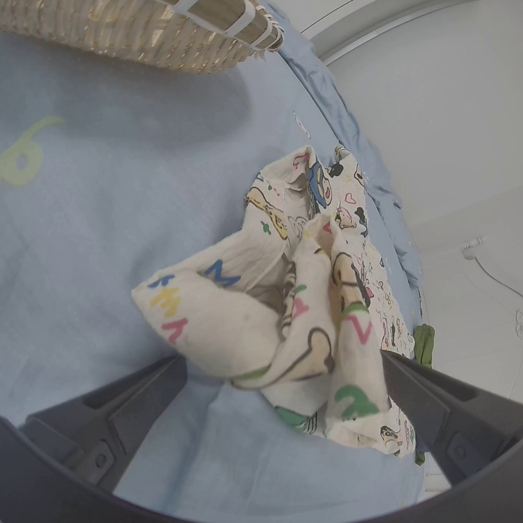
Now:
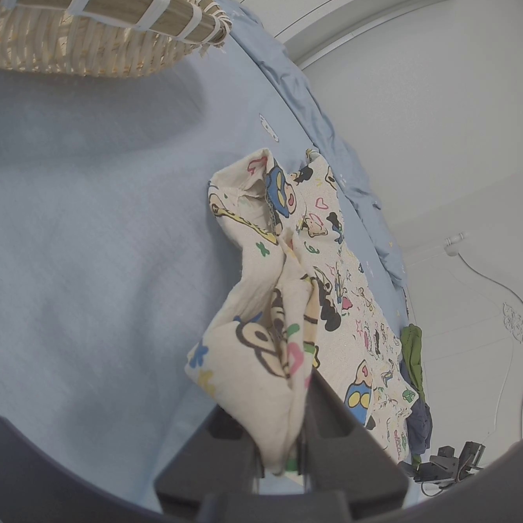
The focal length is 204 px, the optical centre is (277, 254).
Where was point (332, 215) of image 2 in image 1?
[359, 210]
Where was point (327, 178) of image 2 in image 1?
[356, 174]
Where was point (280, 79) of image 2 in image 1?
[308, 76]
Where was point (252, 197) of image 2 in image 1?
[294, 190]
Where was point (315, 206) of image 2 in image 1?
[345, 200]
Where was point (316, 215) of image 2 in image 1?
[345, 209]
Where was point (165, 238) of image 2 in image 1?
[231, 217]
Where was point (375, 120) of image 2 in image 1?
[398, 119]
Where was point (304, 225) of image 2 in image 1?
[337, 216]
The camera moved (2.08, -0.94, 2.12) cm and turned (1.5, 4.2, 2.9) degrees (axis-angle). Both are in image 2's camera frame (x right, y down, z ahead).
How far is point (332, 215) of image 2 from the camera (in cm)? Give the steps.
In image 1: (359, 210)
Lens distortion: small
With the camera's turn undone = (359, 210) rotated by (-1.5, -4.2, -2.9) degrees = (340, 213)
Shift in x = 340 − 332 = 8 px, too small to triangulate
Depth ≈ 27.0 cm
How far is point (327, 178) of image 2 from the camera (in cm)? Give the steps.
In image 1: (356, 174)
Lens distortion: too large to triangulate
Depth ≈ 28.0 cm
